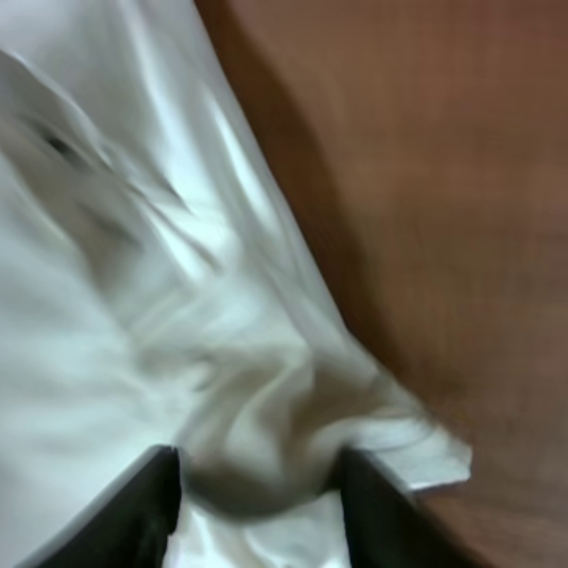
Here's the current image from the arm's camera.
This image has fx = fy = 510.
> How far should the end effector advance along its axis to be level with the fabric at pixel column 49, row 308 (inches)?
2.8 inches
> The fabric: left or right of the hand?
left
